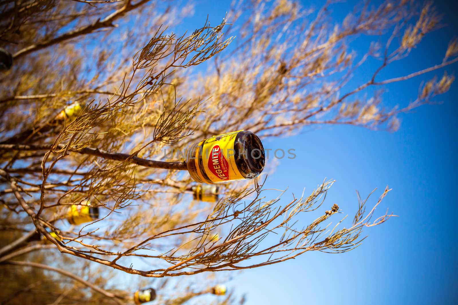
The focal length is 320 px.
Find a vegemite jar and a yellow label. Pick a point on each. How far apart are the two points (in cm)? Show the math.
Vegemite jar: at (226, 157), depth ≈ 44.9 cm
Yellow label: at (221, 158), depth ≈ 45.3 cm
Gap in the image plane ≈ 0.8 cm
Depth gap = 45.3 − 44.9 = 0.4 cm
Straight-line distance = √(gap in the image plane² + depth gap²) = √(0.8² + 0.4²) = 0.9 cm
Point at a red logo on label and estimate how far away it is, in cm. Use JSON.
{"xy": [218, 163], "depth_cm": 45.5}
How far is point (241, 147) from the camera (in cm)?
45.3
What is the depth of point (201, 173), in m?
0.475
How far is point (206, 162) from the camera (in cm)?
46.5
